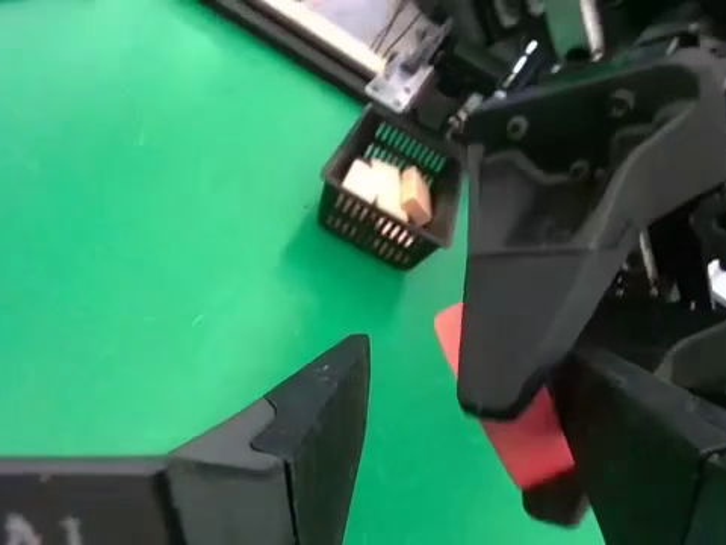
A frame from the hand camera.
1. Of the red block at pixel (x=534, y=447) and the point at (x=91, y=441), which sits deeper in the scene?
The point at (x=91, y=441) is farther.
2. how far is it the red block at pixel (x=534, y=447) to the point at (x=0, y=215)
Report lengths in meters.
~0.319m
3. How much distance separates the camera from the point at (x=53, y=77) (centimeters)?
The point at (x=53, y=77) sits about 38.9cm away.
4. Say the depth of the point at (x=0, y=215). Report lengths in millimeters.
It's 297mm away.
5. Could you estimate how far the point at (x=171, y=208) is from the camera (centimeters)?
Depth: 35.3cm.
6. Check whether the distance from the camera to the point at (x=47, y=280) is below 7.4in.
no
